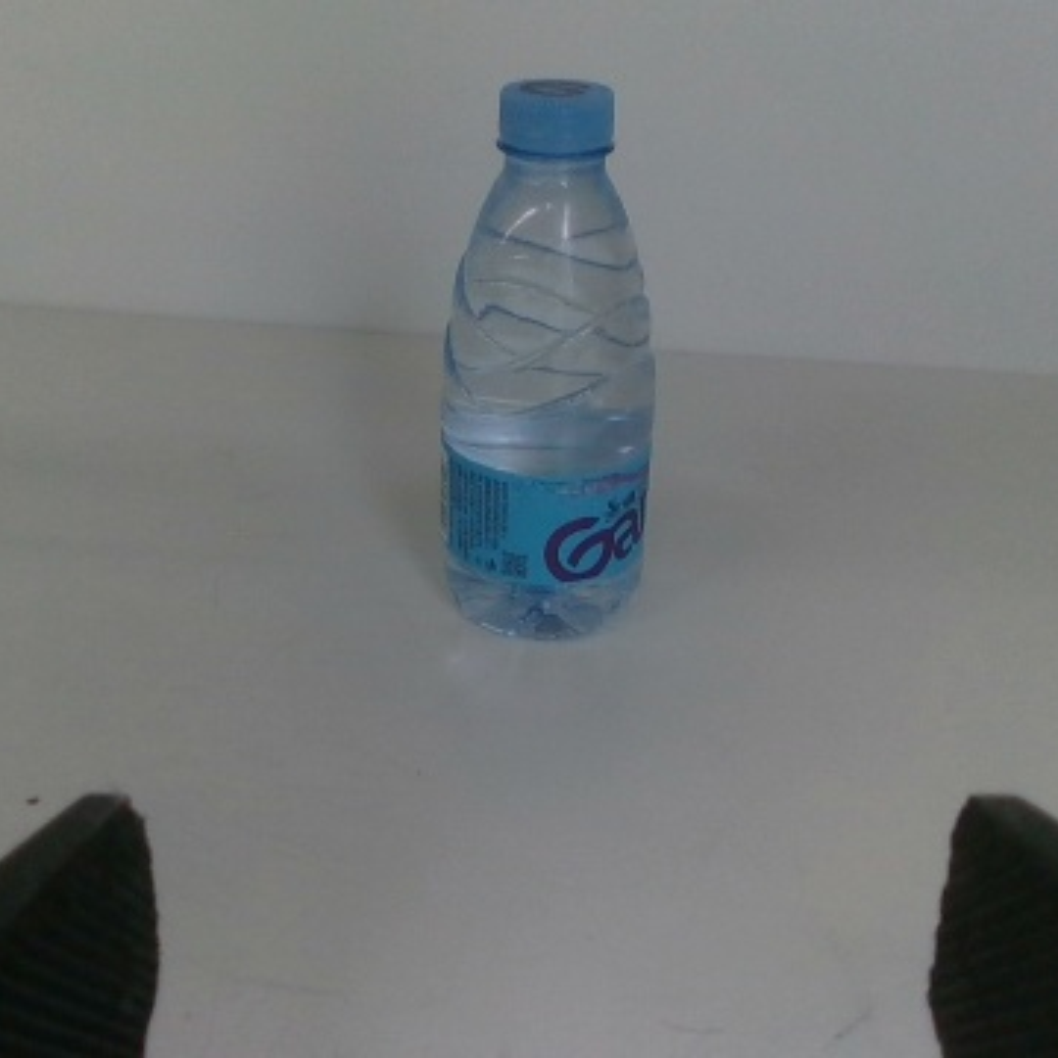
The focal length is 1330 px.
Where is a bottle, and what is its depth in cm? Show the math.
Position in the image: (548, 409)
Edge pixels: (537, 636), (562, 81)
Size in the image = sqrt((562 - 537)^2 + (636 - 81)^2) = 556 px
Physical size ≈ 16.6 cm
Depth = focal length * physical size / size in the image = 1330 * 16.6 / 556 = 39.7 cm
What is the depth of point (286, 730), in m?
0.386
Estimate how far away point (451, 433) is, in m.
0.403
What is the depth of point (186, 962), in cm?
31.2
